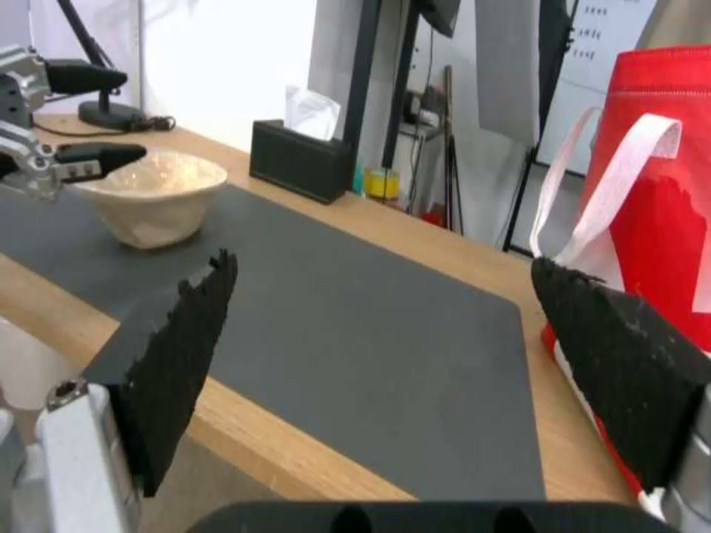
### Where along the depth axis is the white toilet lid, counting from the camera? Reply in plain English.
I can't find the white toilet lid in this picture.

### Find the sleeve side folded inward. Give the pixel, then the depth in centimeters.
I can't spot any sleeve side folded inward.

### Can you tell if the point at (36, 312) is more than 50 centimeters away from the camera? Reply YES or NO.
NO

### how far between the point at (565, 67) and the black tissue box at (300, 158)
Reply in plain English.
Close to 233.1 centimeters.

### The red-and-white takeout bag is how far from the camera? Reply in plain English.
27.7 centimeters from the camera.

